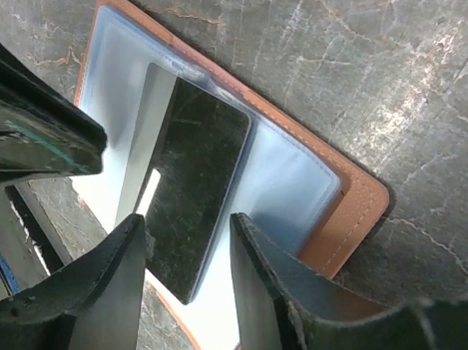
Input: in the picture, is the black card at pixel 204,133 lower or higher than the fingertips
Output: higher
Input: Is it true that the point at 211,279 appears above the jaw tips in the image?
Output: no
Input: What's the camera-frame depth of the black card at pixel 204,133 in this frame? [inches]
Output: 6
